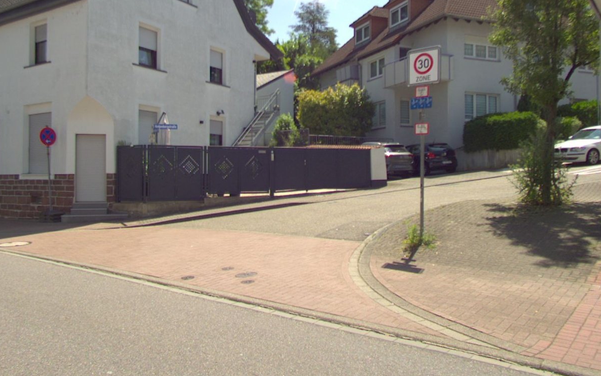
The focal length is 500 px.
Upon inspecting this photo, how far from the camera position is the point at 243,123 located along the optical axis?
21774 mm

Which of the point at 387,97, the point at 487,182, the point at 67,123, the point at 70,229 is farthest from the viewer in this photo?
the point at 387,97

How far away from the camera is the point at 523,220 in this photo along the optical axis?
10.4 metres

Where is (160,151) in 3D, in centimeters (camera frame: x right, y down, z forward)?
(-460, -119, 1618)

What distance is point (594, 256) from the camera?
794 centimetres

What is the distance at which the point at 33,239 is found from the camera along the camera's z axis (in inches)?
488

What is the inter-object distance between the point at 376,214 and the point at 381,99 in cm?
1578

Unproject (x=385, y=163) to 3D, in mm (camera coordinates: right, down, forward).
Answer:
(3113, -890, 18661)

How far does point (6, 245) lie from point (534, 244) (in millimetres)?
11118

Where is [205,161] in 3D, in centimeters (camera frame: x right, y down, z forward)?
(-307, -85, 1596)

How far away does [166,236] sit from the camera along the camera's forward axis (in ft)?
39.4

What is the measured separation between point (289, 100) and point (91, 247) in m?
24.5

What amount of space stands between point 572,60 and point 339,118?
14.5 m

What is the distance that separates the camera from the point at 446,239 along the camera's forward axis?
9359mm

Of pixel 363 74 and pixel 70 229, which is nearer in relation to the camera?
pixel 70 229

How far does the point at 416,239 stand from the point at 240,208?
312 inches

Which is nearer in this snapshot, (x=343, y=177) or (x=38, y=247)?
(x=38, y=247)

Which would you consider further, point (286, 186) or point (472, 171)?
point (472, 171)

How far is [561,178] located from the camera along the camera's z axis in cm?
1204

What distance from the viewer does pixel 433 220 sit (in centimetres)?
1093

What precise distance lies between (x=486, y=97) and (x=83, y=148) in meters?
19.2

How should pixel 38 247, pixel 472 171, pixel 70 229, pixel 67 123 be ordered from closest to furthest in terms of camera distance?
pixel 38 247 < pixel 70 229 < pixel 67 123 < pixel 472 171

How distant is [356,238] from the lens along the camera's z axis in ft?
33.9
